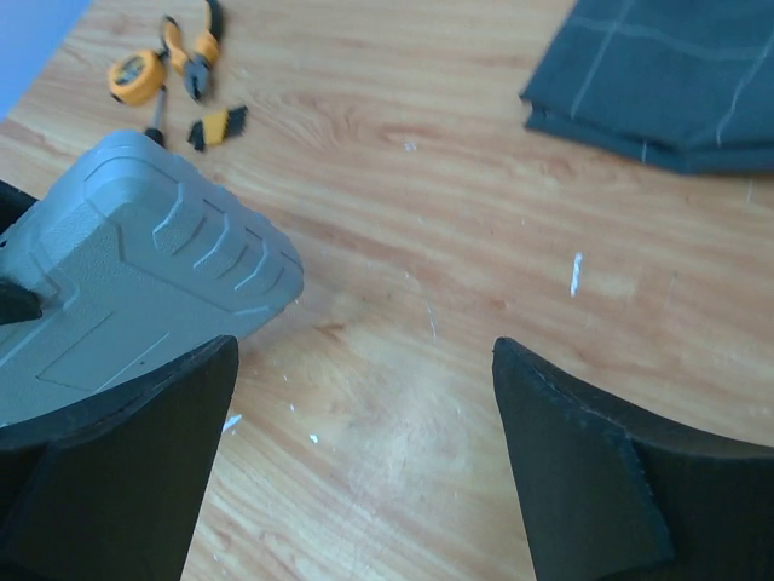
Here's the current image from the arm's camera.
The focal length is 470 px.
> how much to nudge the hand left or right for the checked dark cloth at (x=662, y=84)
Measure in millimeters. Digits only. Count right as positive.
172
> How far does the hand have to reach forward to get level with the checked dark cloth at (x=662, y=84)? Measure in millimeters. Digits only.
190
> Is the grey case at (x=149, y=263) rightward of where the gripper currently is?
no
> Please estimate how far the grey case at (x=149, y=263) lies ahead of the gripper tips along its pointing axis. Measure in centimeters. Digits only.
5.9
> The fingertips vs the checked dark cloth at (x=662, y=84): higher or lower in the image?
lower
